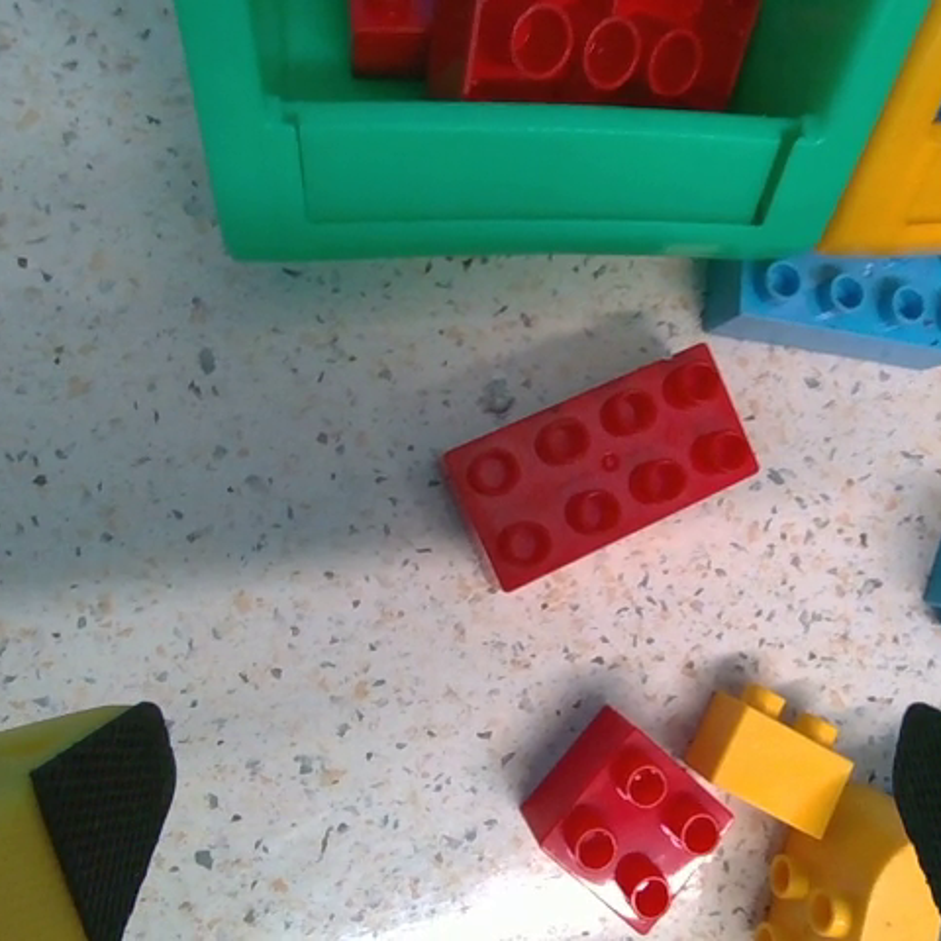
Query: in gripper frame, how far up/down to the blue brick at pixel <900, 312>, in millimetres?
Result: up 25 mm
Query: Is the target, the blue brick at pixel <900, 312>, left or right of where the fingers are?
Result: right
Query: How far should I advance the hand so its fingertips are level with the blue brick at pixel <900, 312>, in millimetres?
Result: roughly 108 mm
